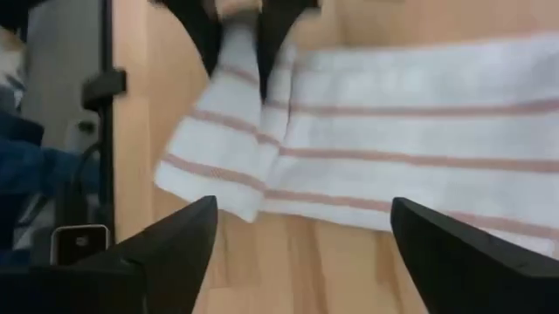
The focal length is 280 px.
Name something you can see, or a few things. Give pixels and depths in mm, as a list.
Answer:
- towel (402, 149): 183 mm

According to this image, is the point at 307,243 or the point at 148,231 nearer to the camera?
the point at 148,231

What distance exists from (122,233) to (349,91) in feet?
0.74

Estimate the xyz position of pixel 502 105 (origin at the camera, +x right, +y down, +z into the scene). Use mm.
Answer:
(134, -32, 168)

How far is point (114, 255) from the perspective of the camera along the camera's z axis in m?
0.06

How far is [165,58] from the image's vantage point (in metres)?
0.26

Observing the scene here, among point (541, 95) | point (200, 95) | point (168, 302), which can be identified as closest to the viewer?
point (168, 302)

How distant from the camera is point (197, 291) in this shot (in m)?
0.09

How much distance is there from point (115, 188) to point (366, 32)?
0.826 feet

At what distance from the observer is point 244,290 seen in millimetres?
204

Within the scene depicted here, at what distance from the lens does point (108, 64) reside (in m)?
0.29

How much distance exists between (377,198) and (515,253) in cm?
11.8

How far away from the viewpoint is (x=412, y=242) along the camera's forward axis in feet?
0.30

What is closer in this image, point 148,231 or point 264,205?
point 148,231

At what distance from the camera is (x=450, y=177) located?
6.77 inches

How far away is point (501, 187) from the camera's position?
0.16m

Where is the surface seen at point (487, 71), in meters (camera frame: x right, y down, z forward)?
(0.129, -0.054, 0.174)

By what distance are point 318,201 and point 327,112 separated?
0.209 ft
